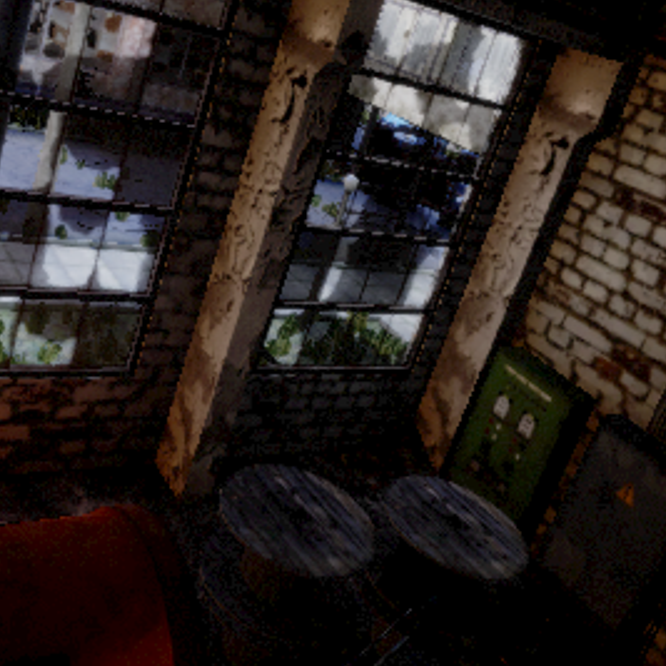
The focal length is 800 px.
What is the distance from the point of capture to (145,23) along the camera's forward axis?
26421mm

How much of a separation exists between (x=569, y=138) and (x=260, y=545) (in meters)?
6.60

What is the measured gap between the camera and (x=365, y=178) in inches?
1217

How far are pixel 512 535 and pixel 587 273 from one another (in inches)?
146

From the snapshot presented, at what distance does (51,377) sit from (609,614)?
701 cm

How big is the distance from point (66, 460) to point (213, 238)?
10.4 feet

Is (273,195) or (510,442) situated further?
(510,442)

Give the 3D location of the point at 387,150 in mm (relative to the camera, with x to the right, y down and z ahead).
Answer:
(2021, -7092, 30002)

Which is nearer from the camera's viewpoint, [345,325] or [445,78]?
[345,325]

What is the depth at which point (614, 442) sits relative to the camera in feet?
33.0

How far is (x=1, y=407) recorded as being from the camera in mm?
8701

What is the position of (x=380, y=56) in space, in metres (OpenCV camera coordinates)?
(1.46, -8.85, 24.41)

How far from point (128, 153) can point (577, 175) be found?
17.9 meters

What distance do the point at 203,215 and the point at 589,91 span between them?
17.5ft

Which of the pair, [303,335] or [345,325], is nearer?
[303,335]

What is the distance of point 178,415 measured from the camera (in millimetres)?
9869

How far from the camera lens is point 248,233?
8701mm

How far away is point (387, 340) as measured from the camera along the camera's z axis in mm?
16874

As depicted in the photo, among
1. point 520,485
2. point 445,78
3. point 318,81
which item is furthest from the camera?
point 445,78

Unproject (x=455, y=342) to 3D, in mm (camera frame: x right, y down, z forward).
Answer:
(1763, 55, 12163)

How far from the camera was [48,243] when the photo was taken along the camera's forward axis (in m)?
16.6

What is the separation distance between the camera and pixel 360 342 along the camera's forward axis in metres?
17.3

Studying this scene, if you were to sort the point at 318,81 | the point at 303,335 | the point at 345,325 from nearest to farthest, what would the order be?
1. the point at 318,81
2. the point at 303,335
3. the point at 345,325
